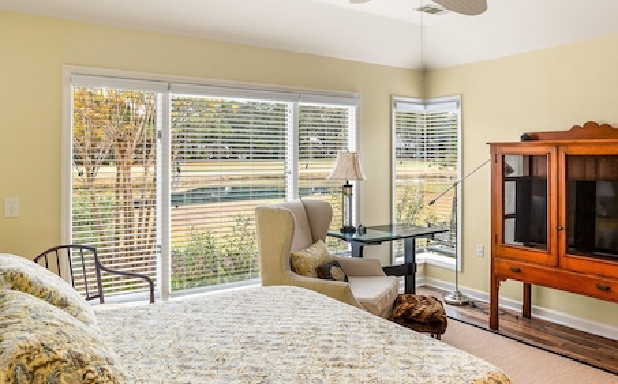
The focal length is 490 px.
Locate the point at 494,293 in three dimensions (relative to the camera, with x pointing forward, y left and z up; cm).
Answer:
(412, -158, -87)

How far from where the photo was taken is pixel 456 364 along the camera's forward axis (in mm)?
1708

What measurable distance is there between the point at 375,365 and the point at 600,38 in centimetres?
355

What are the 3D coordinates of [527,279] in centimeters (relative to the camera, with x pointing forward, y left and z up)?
(389, -176, -71)

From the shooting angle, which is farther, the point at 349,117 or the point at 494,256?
the point at 349,117

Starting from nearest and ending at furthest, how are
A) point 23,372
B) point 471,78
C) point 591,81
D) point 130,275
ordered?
point 23,372 → point 130,275 → point 591,81 → point 471,78

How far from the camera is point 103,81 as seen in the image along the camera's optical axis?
3.57 metres

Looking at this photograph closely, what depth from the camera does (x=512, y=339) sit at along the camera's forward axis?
12.7 ft

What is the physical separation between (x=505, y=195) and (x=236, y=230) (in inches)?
91.1

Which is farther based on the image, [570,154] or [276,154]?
[276,154]

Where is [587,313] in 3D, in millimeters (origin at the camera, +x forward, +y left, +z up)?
(4032, -2332, -1022)

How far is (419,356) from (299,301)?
884 millimetres

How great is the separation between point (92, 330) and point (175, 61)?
9.14ft

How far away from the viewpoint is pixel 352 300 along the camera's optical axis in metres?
3.23

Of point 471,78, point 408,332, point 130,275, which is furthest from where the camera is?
point 471,78

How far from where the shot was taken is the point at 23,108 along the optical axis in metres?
3.32

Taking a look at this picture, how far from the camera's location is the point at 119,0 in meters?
3.40

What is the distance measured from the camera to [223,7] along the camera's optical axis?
372cm

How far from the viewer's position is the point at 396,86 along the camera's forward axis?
17.2 feet

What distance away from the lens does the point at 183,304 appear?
2521 millimetres

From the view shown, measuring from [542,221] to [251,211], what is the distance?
2.41 metres

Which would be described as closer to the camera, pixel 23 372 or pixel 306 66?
pixel 23 372

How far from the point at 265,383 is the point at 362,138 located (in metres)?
3.71
